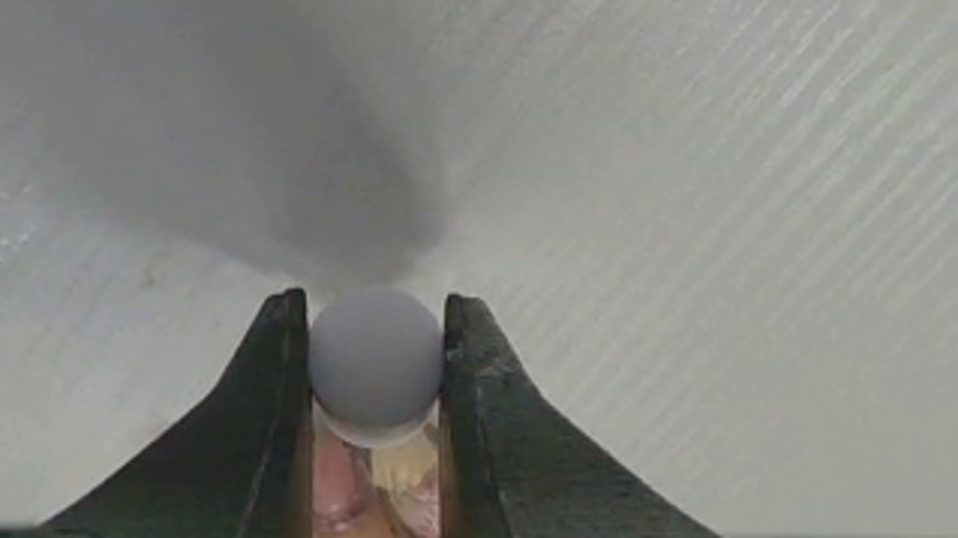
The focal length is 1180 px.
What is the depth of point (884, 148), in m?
0.16
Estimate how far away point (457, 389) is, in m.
0.11
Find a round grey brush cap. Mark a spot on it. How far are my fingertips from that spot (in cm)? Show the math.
Where the fingertips would meet: pixel (381, 320), depth ≈ 14.9 cm
Round grey brush cap: pixel (373, 338), depth ≈ 13.2 cm
Forward = object depth - fingertip depth = 13.2 - 14.9 = -1.7 cm
Right of the fingertips ≈ -0.1 cm
Down from the fingertips ≈ 0.0 cm
Total distance = sqrt(forward^2 + right^2 + down^2) = sqrt((-1.7)^2 + (-0.1)^2 + 0.0^2) = 1.7 cm
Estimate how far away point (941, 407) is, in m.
0.19
